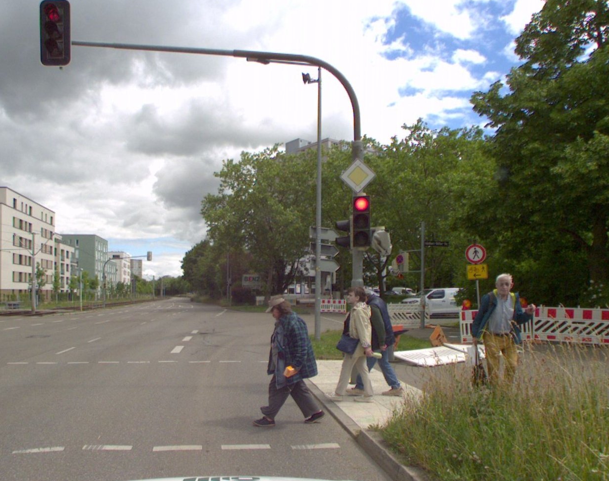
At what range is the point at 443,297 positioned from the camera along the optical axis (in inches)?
1249

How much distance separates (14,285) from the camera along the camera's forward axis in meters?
68.8

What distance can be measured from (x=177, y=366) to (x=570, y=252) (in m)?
16.7

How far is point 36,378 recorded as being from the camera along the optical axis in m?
8.02

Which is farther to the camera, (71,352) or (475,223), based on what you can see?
(475,223)

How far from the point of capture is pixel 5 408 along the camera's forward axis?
228 inches

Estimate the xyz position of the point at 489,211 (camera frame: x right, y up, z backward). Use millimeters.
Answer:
(5617, 795, -16941)

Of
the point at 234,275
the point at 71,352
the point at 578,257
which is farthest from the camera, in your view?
the point at 234,275

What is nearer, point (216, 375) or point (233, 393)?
point (233, 393)

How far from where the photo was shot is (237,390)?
7.41 m

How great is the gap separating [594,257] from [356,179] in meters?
12.3

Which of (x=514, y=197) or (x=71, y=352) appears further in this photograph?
(x=514, y=197)

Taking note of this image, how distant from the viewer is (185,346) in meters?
13.2

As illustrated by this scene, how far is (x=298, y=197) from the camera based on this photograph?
44.3 metres

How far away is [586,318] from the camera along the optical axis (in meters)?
14.9

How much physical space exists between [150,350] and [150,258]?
40.8 meters

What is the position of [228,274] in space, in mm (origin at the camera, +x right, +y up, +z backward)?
(-9562, -4092, -57095)

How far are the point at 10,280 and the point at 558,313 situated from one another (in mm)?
74234

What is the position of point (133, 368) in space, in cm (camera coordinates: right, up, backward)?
(-355, -258, -922)

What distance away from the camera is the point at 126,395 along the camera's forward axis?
6822 mm

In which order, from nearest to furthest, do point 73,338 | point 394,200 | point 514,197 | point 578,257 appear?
point 73,338, point 514,197, point 578,257, point 394,200

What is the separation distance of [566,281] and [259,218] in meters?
27.8

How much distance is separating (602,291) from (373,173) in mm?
11124
